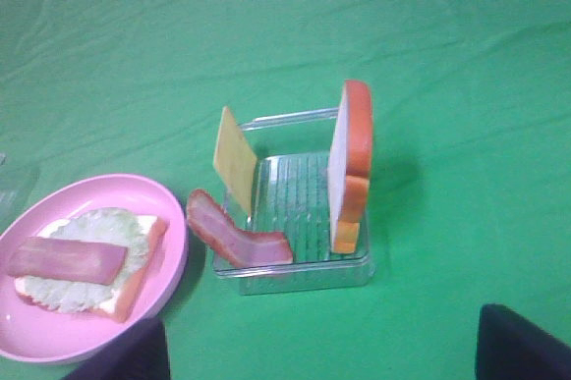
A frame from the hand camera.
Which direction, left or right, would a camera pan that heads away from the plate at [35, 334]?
right
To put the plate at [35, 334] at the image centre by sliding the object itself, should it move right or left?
right
